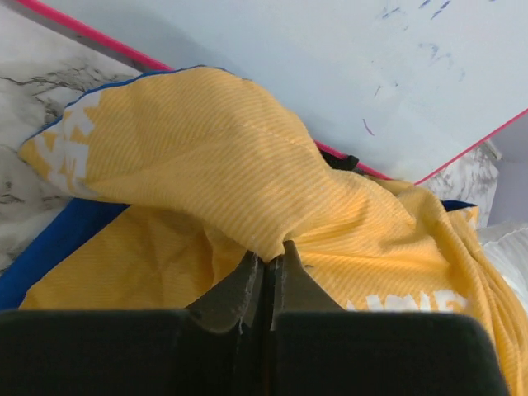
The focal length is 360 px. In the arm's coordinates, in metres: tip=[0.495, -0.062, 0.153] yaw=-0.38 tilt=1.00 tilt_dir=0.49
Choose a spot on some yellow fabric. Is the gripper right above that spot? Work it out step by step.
Yellow fabric: at (271, 252)
Going straight down, the gripper lands at: (140, 207)
Offset right in the picture: about -0.021 m (measured in the arm's xy plane; from this camera angle, the point appears right of the landing spot)
Offset up in the picture: about 0.008 m (measured in the arm's xy plane; from this camera angle, the point appears below the landing spot)
Picture right, in the arm's axes = (cos(yaw), sin(yaw)) = (cos(-0.38), sin(-0.38)) = (0.929, -0.371)
Picture up, in the arm's axes = (-sin(yaw), cos(yaw)) = (0.371, 0.929)
Move = offset right * picture right + offset up * picture up = -0.021 * (0.929, -0.371) + 0.008 * (0.371, 0.929) = (-0.017, 0.015) m
New position = tip + move = (0.495, -0.062) + (-0.017, 0.015) = (0.478, -0.047) m
Length of the move = sqrt((-0.017)^2 + 0.015^2) = 0.023 m
Lined up (within 0.02 m)? 0.023 >= 0.02, so no
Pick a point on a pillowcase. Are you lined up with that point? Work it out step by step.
Pillowcase: at (54, 247)
Going straight down, the gripper lands at: (140, 207)
Offset right in the picture: about -0.053 m
Offset up in the picture: about -0.016 m
Picture right, in the arm's axes = (cos(yaw), sin(yaw)) = (cos(-0.38), sin(-0.38)) = (0.929, -0.371)
Picture up, in the arm's axes = (-sin(yaw), cos(yaw)) = (0.371, 0.929)
Move = offset right * picture right + offset up * picture up = -0.053 * (0.929, -0.371) + (-0.016) * (0.371, 0.929) = (-0.055, 0.005) m
New position = tip + move = (0.495, -0.062) + (-0.055, 0.005) = (0.440, -0.057) m
Length of the move = sqrt((-0.055)^2 + 0.005^2) = 0.055 m
Lined up (within 0.02 m)? 0.055 >= 0.02, so no
